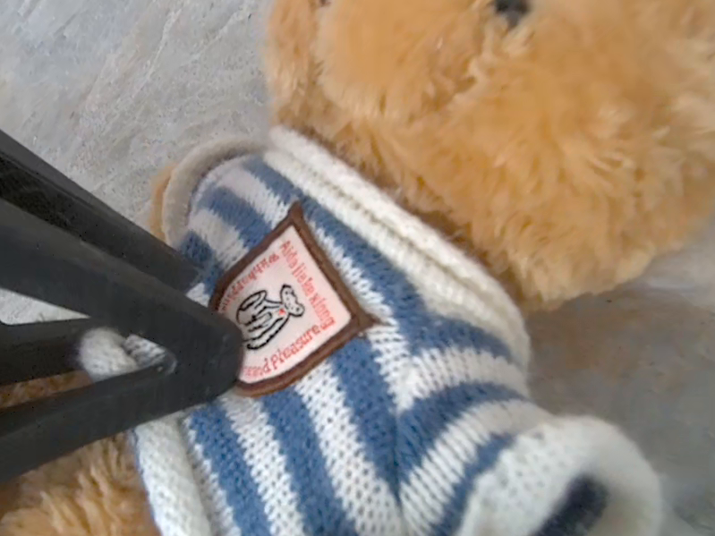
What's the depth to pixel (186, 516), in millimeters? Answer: Estimated at 115 mm.
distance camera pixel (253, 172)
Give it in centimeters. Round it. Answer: Maybe 15 cm.
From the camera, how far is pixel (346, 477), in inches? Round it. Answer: Estimated at 4 in.
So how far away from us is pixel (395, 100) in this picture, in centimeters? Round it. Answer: The camera is 13 cm from pixel (395, 100).
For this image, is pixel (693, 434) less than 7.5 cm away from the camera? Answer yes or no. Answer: No.
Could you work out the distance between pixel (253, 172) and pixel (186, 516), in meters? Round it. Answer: Roughly 0.08 m.
